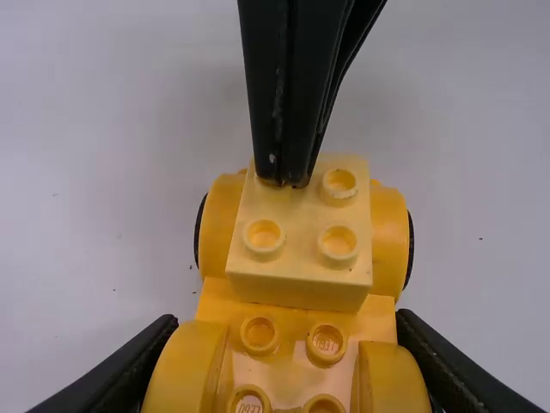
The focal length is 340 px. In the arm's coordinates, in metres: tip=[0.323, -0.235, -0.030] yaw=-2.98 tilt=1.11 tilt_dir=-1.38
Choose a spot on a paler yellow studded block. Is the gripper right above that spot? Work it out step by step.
Paler yellow studded block: at (301, 262)
Spot straight below the gripper: (284, 331)
Error right in the picture ≈ 0.006 m
Error up in the picture ≈ 0.004 m
Picture right, in the arm's axes = (cos(yaw), sin(yaw)) = (cos(-2.98), sin(-2.98)) = (-0.987, -0.161)
Picture up, in the arm's axes = (-sin(yaw), cos(yaw)) = (0.161, -0.987)
Move = error right × picture right + error up × picture up = 0.006 × (-0.987, -0.161) + 0.004 × (0.161, -0.987) = (-0.005, -0.005) m
Goal = tip + move = (0.323, -0.235) + (-0.005, -0.005) = (0.318, -0.240) m
Length of the move = √((-0.005)² + (-0.005)²) = 0.007 m
Lined up (within 0.02 m)? 0.007 < 0.02, so yes
